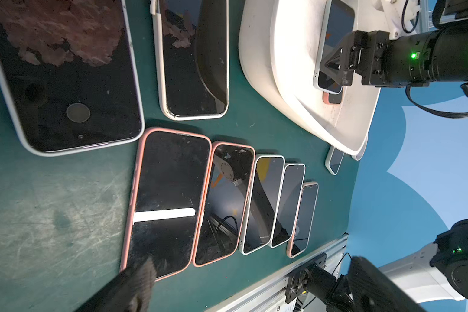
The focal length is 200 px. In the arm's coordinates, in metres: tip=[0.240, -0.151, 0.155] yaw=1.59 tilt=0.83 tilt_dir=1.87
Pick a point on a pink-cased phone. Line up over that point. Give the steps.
Pink-cased phone: pixel (152, 129)
Spot straight below the gripper: (143, 176)
Gap right in the image ~ 0.012 m
Gap up in the image ~ 0.039 m
Image right, in the arm's axes = (cos(yaw), sin(yaw)) = (cos(1.59), sin(1.59)) = (-0.019, 1.000)
Image up, in the arm's axes = (-sin(yaw), cos(yaw)) = (-1.000, -0.019)
Move = gap right * image right + gap up * image up = 0.012 * (-0.019, 1.000) + 0.039 * (-1.000, -0.019) = (-0.039, 0.011) m
Target = tip + move = (0.240, -0.151) + (-0.039, 0.011) = (0.201, -0.140) m
Length of the move = sqrt((-0.039)**2 + 0.011**2) = 0.041 m
Lined up before the move (within 0.02 m)? 0.041 >= 0.02, so no
